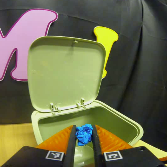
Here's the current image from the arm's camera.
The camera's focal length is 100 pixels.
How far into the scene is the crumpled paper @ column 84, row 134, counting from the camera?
Depth: 5 in.
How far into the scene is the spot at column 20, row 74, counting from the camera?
Depth: 12 in.
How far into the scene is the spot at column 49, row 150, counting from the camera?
Depth: 3 in.
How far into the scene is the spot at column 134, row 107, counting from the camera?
Depth: 27 in.
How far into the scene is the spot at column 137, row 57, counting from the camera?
Depth: 24 in.
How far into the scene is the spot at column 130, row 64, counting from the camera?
Depth: 23 in.
